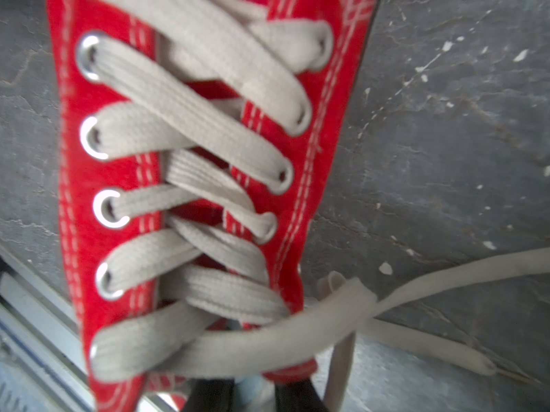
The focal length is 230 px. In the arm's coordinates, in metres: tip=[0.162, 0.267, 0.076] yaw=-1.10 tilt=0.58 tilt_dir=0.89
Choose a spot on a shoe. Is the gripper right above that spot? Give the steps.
Shoe: at (206, 90)
Spot straight below the gripper: (284, 289)
Error right in the picture ~ -0.003 m
Error up in the picture ~ 0.076 m
Picture right, in the arm's axes = (cos(yaw), sin(yaw)) = (cos(-1.10), sin(-1.10)) = (0.454, -0.891)
Picture up, in the arm's axes = (-sin(yaw), cos(yaw)) = (0.891, 0.454)
Move = error right * picture right + error up * picture up = -0.003 * (0.454, -0.891) + 0.076 * (0.891, 0.454) = (0.066, 0.037) m
New position = tip + move = (0.162, 0.267) + (0.066, 0.037) = (0.228, 0.304) m
Distance to move = sqrt(0.066**2 + 0.037**2) = 0.076 m
Lined up (within 0.02 m)? 0.076 >= 0.02, so no
